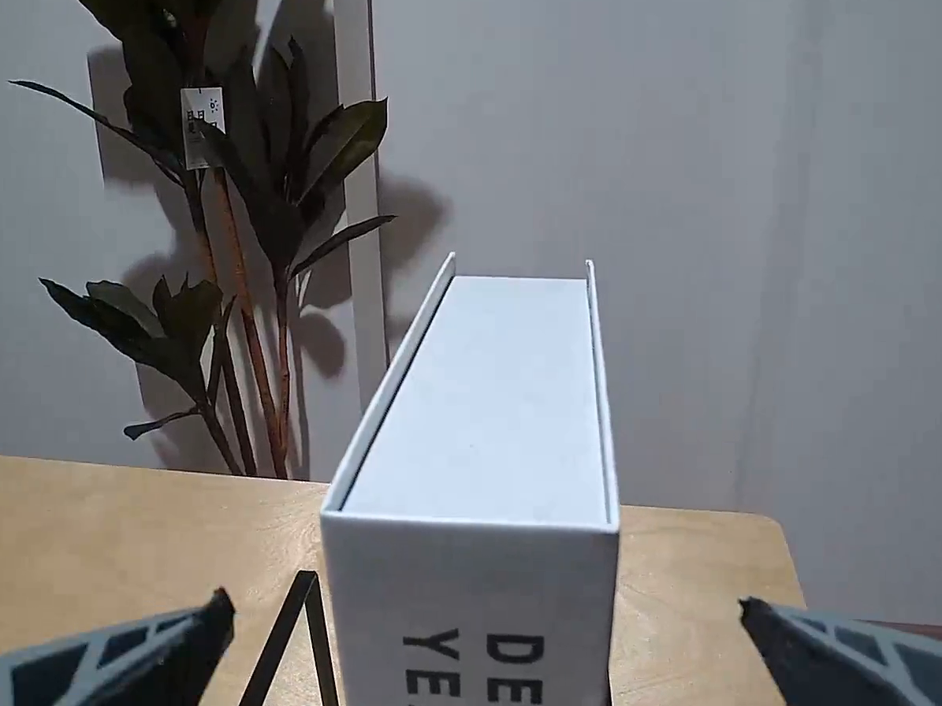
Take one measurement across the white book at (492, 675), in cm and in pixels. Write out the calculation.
Physical span ~ 4.6 cm
Endpoints: (342, 665), (607, 684)
Span in pixels = sqrt((607 - 342)**2 + (684 - 665)**2) = 266 px
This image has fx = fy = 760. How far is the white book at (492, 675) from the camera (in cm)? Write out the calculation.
Distance from the camera = focal length * physical span / span in pixels = 760 * 4.6 / 266 = 13.1 cm
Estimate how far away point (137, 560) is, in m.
0.52
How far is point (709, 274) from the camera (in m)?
1.51
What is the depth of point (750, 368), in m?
1.58
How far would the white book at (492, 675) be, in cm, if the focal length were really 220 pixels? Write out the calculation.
Distance from the camera = focal length * physical span / span in pixels = 220 * 4.6 / 266 = 3.8 cm
